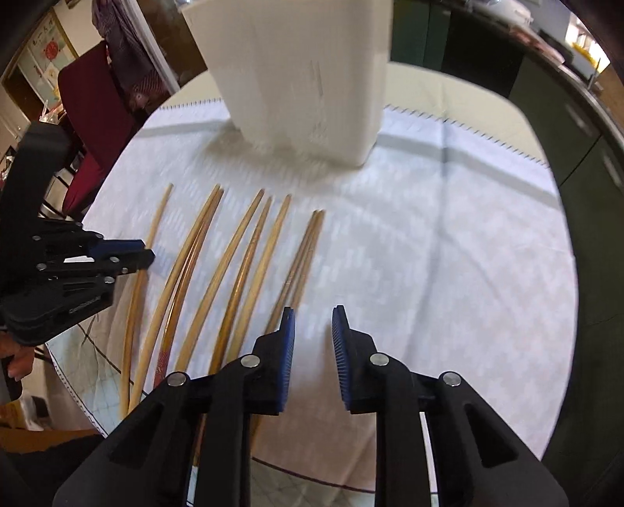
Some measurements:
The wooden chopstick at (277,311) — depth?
Approximately 15.6 centimeters
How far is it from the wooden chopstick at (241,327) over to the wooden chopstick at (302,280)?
Approximately 5.2 centimeters
